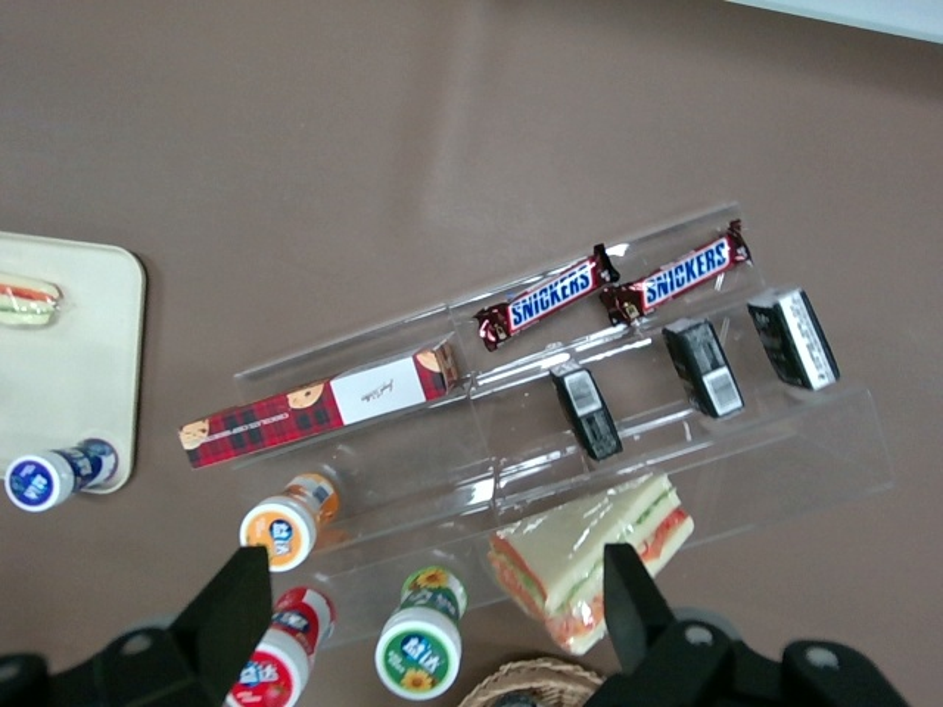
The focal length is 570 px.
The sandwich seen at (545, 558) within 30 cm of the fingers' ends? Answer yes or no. yes
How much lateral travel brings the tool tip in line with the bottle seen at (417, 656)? Maybe 3.0 cm left.
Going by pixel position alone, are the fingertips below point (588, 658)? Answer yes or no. No.
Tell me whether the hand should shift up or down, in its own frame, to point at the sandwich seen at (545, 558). Go down.
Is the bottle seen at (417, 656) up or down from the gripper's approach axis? It's down.
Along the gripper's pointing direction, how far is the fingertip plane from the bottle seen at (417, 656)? Estimated 18.8 cm.
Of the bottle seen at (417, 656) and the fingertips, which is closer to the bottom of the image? The bottle seen at (417, 656) is nearer the bottom of the image than the fingertips.
